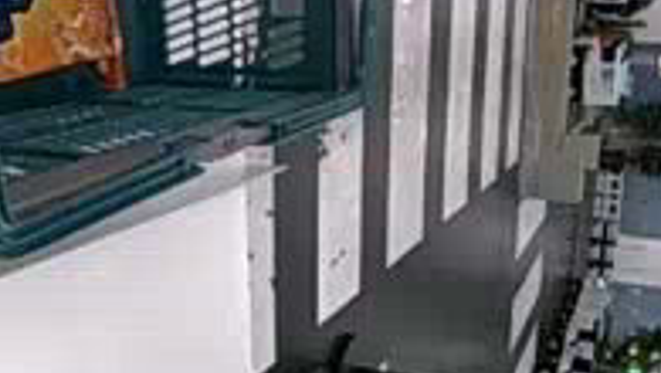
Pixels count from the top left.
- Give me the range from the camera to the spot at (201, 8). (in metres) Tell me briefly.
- The camera is 0.49 m from the spot at (201, 8).
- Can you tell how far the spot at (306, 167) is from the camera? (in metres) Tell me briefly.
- About 2.50 m.
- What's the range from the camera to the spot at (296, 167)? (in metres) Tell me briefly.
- Roughly 2.43 m from the viewpoint.
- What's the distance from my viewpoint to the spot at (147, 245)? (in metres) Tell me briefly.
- 0.53 m from the camera.
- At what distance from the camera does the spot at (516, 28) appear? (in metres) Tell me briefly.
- Close to 5.81 m.
